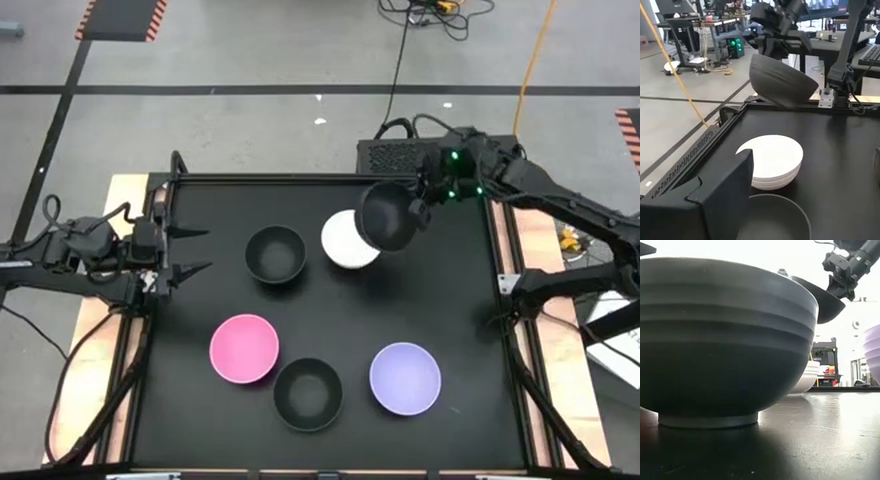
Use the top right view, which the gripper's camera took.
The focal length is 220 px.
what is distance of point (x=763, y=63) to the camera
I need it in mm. 382
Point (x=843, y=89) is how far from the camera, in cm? 72.6
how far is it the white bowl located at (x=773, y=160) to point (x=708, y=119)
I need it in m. 2.221
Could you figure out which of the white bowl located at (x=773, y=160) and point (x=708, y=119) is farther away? point (x=708, y=119)
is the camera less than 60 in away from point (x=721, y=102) nope
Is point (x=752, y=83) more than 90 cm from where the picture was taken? nope
